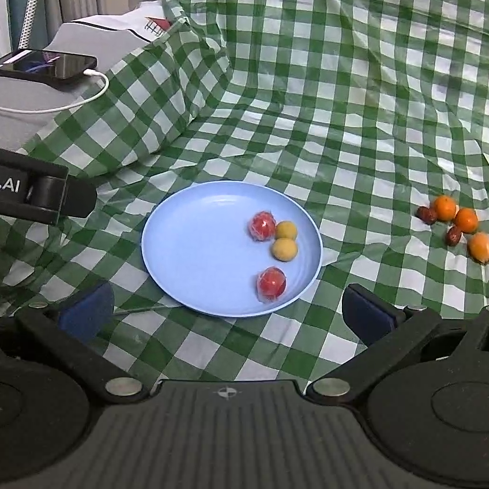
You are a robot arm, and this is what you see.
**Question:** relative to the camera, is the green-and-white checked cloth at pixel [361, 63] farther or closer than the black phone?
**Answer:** Farther.

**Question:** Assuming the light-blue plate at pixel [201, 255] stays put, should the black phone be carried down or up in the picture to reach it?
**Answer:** Down.

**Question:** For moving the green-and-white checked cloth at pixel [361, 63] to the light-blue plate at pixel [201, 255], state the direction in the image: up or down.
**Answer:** Down.

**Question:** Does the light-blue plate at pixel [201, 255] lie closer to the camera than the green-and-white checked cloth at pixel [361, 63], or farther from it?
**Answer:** Closer.

